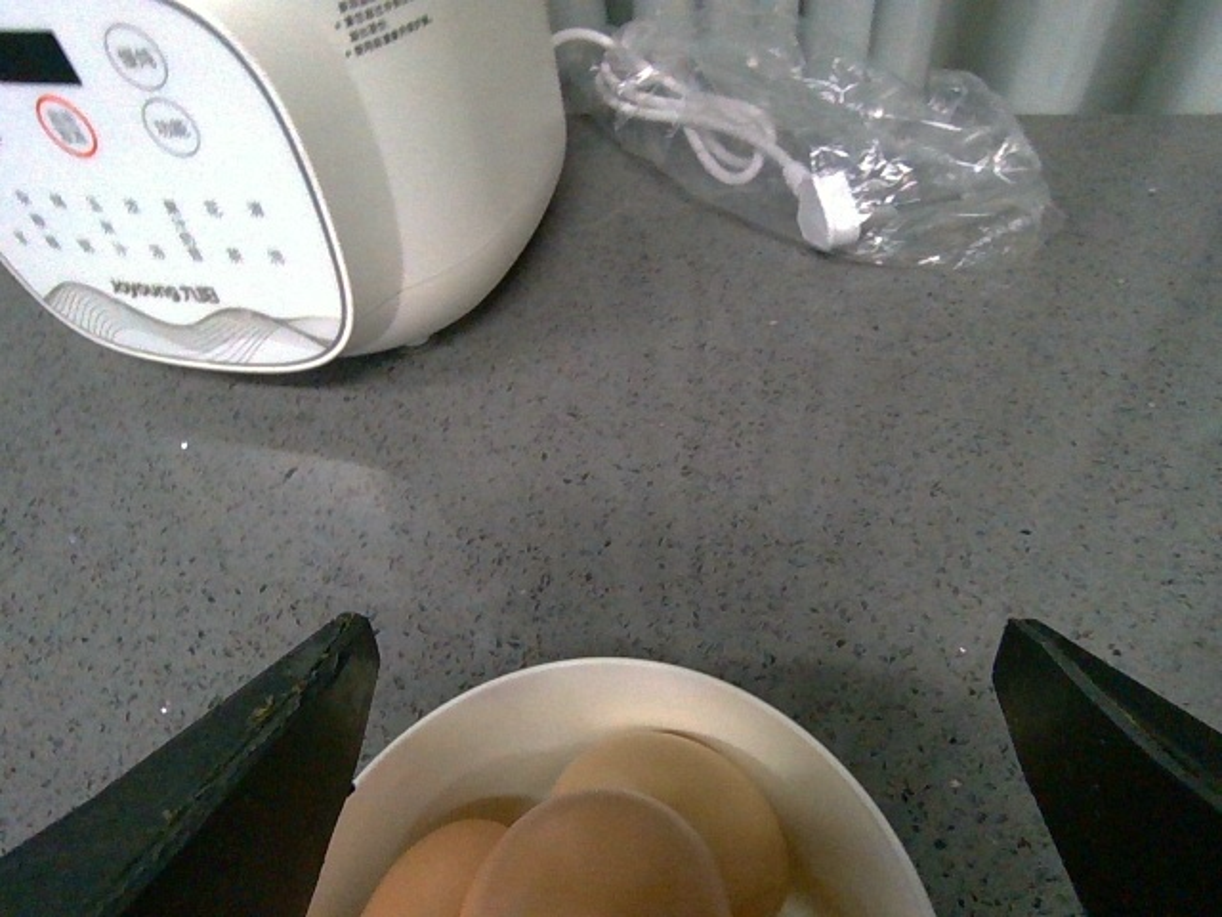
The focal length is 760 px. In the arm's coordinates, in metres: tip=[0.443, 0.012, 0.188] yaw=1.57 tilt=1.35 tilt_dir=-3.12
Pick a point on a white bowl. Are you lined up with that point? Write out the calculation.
White bowl: pixel (489, 749)
Where the gripper would land if lowered vertically: (692, 825)
Gap right in the picture: about -0.043 m
Gap up in the picture: about 0.020 m
Picture right, in the arm's axes = (cos(yaw), sin(yaw)) = (cos(1.57), sin(1.57)) = (0.001, 1.000)
Picture up, in the arm's axes = (-sin(yaw), cos(yaw)) = (-1.000, 0.001)
Move = gap right * picture right + gap up * picture up = -0.043 * (0.001, 1.000) + 0.020 * (-1.000, 0.001) = (-0.020, -0.043) m
New position = tip + move = (0.443, 0.012) + (-0.020, -0.043) = (0.423, -0.031) m
Distance to move = sqrt((-0.020)^2 + (-0.043)^2) = 0.047 m
Lined up (within 0.02 m)? 0.047 >= 0.02, so no
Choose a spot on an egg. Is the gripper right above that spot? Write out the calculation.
Egg: pixel (673, 768)
Where the gripper would land if lowered vertically: (692, 825)
Gap right in the picture: about -0.004 m
Gap up in the picture: about 0.012 m
Picture right, in the arm's axes = (cos(yaw), sin(yaw)) = (cos(1.57), sin(1.57)) = (0.001, 1.000)
Picture up, in the arm's axes = (-sin(yaw), cos(yaw)) = (-1.000, 0.001)
Move = gap right * picture right + gap up * picture up = -0.004 * (0.001, 1.000) + 0.012 * (-1.000, 0.001) = (-0.012, -0.004) m
New position = tip + move = (0.443, 0.012) + (-0.012, -0.004) = (0.431, 0.008) m
Distance to move = sqrt((-0.012)^2 + (-0.004)^2) = 0.013 m
Lined up (within 0.02 m)? 0.013 < 0.02, so yes
